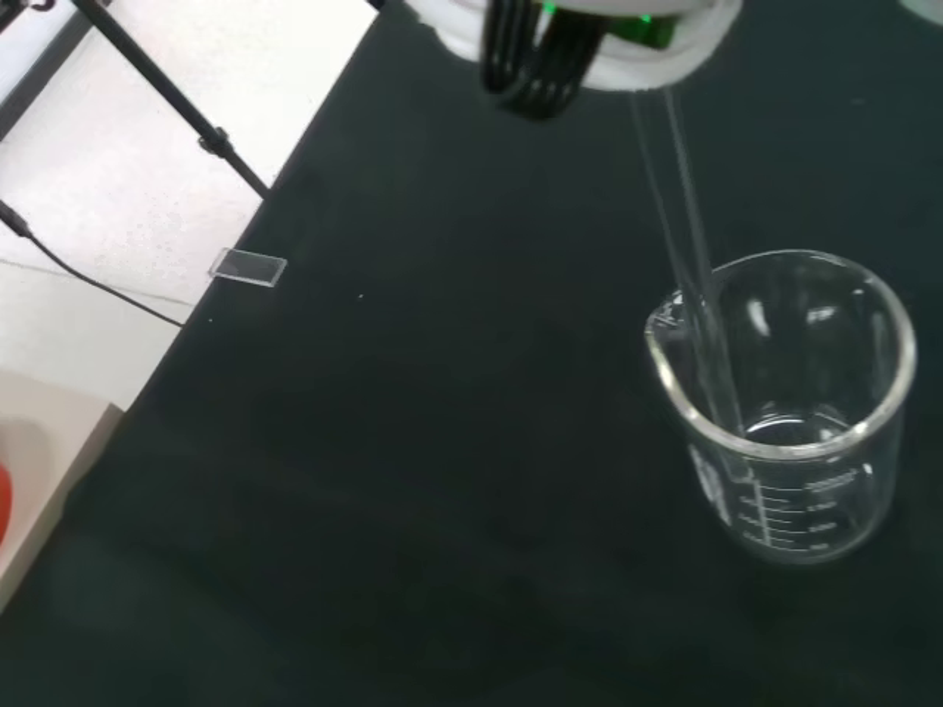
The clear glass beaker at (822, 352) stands 99 mm high.
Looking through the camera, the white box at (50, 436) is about 479 mm away.
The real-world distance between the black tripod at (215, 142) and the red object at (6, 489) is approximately 735 mm.
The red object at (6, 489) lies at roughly 464 mm from the camera.
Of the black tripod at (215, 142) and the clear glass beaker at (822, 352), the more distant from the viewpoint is the black tripod.
